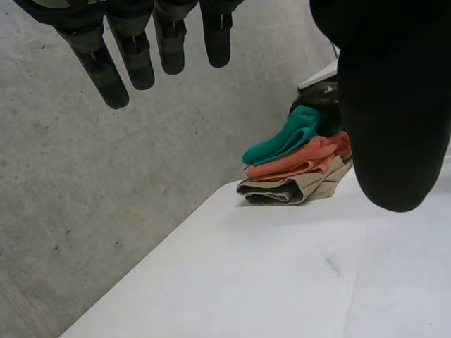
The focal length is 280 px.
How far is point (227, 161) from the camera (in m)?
1.068
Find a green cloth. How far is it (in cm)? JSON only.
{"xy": [298, 130], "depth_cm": 56.2}
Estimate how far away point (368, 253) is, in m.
0.379
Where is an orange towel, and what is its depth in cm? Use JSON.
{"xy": [313, 158], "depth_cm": 56.3}
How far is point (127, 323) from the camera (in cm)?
48.4
